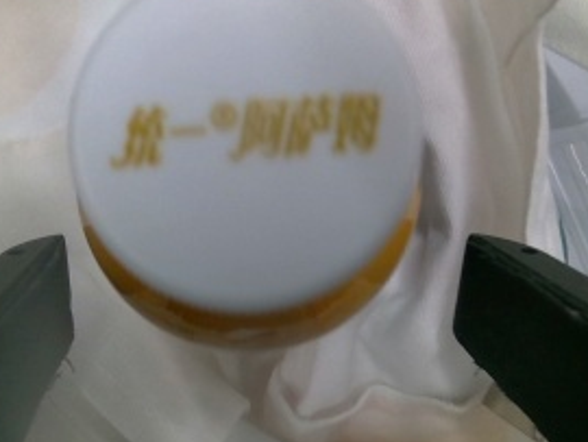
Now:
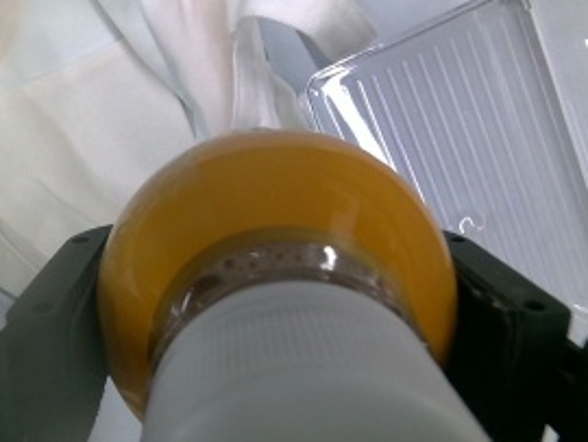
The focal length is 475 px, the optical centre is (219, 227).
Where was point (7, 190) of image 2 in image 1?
hidden
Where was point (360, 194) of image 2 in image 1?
moved
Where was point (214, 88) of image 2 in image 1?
[465, 111]
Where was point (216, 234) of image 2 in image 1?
moved
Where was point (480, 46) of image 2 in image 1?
out of view
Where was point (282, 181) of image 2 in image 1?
moved
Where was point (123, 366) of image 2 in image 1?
on the gripper
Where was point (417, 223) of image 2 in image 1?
moved
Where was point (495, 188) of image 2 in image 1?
out of view
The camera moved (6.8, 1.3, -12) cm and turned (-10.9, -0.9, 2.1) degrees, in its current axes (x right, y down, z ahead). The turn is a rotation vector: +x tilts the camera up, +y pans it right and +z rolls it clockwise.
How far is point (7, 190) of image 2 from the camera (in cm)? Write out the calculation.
Same point in image 1: hidden, so can't triangulate
Estimated depth ≈ 29.6 cm
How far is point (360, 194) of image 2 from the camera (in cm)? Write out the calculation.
Same point in image 1: it moved, so can't triangulate
Estimated depth ≈ 7.8 cm
